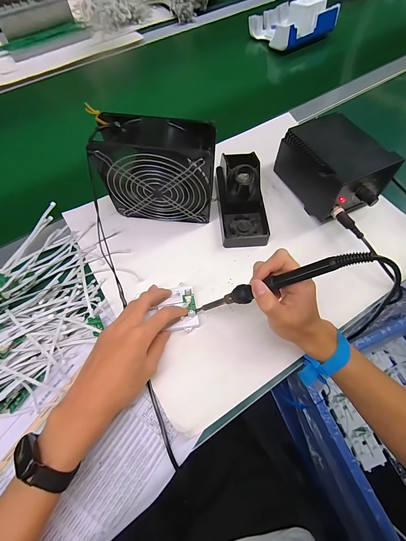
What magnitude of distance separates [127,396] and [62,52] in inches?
31.52

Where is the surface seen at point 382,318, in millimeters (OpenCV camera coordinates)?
(388, 105, 568)

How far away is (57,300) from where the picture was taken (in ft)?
1.23

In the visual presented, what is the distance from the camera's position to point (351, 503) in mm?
418

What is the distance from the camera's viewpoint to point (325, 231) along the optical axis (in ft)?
1.40

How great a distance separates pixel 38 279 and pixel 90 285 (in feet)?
0.25

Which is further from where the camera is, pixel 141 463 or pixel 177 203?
pixel 177 203

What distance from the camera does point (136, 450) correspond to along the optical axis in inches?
11.81

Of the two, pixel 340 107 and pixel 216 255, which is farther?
pixel 340 107

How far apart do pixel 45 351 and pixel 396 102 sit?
0.80 m

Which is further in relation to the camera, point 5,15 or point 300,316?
point 5,15

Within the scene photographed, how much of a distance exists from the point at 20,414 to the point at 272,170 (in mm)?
521

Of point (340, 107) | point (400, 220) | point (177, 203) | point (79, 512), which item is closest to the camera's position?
point (79, 512)

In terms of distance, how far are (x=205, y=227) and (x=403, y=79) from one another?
0.58 metres

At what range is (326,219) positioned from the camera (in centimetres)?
42.0

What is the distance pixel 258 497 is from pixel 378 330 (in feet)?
1.24

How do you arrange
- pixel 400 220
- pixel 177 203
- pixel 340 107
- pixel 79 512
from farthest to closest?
pixel 340 107, pixel 400 220, pixel 177 203, pixel 79 512

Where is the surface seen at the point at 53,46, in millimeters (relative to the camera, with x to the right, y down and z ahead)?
(-362, -542, 636)

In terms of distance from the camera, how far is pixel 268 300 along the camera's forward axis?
0.27 meters

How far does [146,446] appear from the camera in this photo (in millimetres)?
301

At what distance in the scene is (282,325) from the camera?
0.935 ft

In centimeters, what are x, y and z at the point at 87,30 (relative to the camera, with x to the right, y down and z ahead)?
(-28.7, -59.8, 65.5)

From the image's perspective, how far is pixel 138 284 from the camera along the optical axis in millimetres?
385
